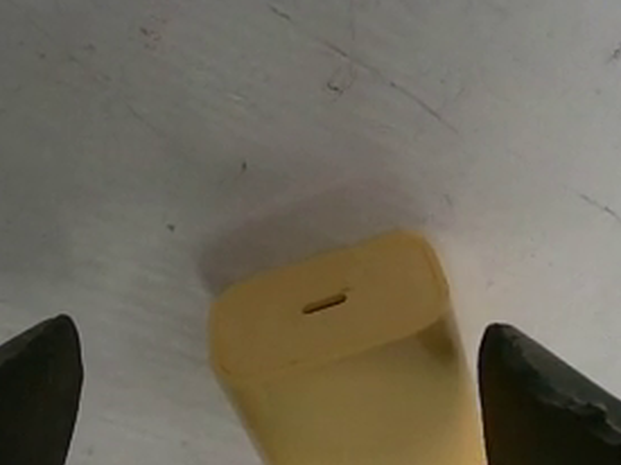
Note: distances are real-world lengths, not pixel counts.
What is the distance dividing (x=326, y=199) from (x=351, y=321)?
2.3 cm

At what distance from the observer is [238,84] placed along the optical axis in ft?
0.47

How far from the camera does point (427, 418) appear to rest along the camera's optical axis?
0.505 ft

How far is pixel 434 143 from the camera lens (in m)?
0.15

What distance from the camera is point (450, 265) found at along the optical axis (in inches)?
6.69

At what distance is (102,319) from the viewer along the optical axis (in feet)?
0.55

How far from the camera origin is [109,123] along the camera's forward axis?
0.14m

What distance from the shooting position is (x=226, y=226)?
0.16m

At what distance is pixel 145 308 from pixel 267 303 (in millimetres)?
25

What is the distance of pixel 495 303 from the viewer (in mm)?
177

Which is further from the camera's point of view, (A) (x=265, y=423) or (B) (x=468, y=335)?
(B) (x=468, y=335)

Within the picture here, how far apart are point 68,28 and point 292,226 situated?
0.05 metres

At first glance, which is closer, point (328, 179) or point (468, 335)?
point (328, 179)

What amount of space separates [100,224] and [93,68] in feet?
0.10

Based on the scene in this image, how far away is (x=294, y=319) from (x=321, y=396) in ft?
0.05

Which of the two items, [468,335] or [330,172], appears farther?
[468,335]

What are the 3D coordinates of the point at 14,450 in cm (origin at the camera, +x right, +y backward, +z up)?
(-3.9, -11.7, -2.9)

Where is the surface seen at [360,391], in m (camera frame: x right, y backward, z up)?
(0.008, -0.148, -0.027)

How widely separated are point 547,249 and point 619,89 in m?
0.03

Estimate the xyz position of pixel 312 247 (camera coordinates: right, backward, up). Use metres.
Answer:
(0.000, -0.163, -0.003)

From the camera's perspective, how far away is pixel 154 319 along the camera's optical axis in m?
0.17
